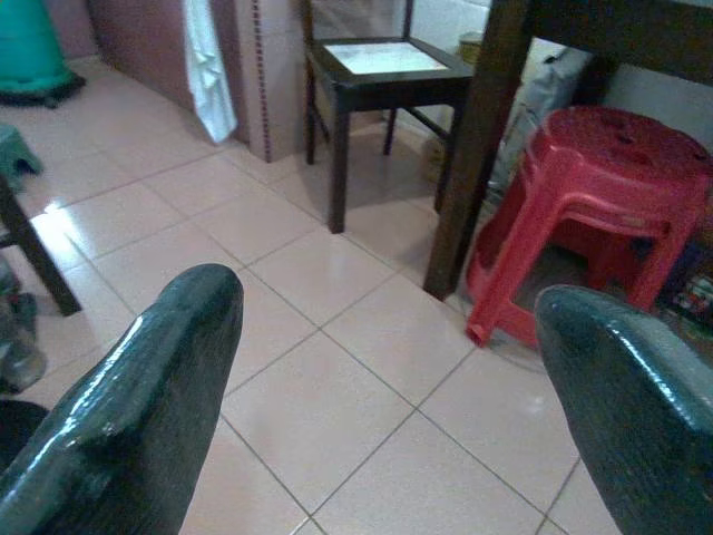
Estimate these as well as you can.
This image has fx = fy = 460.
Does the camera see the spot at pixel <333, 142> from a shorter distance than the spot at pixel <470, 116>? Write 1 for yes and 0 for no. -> 0
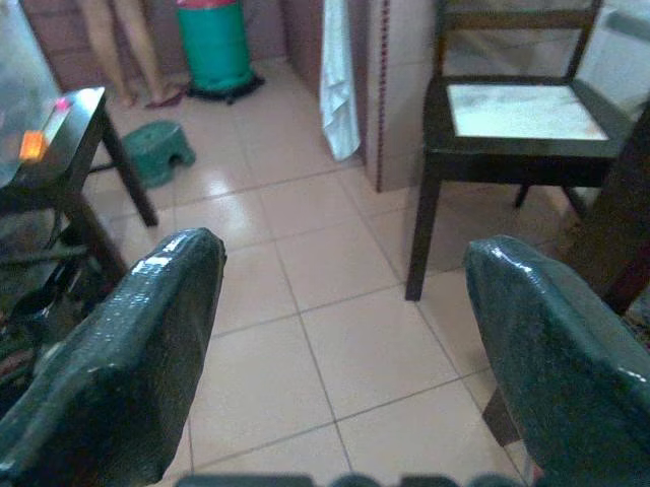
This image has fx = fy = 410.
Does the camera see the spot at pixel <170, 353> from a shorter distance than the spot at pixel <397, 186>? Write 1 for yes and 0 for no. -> 1
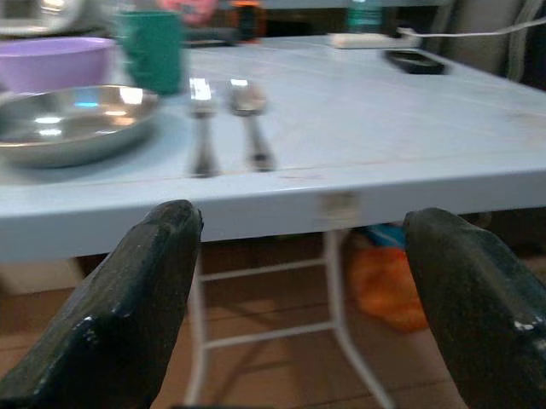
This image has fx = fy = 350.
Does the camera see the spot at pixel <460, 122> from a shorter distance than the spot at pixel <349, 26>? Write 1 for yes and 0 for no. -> 1
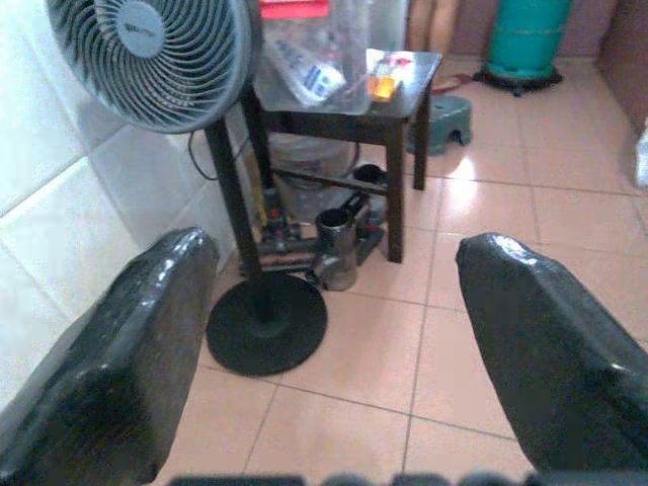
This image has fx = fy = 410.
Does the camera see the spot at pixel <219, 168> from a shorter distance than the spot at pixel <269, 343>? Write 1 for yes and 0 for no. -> 1
